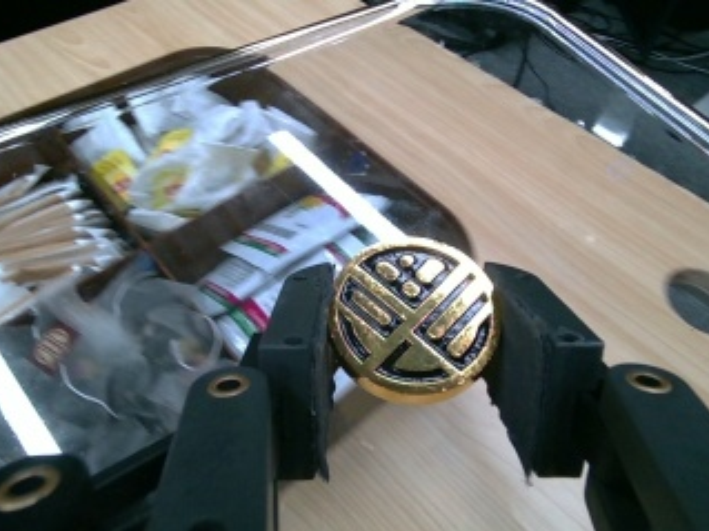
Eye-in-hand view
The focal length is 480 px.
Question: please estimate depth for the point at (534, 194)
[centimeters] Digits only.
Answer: 34.8

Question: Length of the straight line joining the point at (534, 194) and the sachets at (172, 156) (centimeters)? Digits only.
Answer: 24.6

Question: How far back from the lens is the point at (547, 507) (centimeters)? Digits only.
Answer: 22.8

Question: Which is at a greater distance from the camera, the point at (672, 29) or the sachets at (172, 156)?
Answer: point at (672, 29)

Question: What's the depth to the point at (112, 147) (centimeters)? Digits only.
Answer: 29.6

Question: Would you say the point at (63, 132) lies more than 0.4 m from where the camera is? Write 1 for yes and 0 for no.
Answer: 0

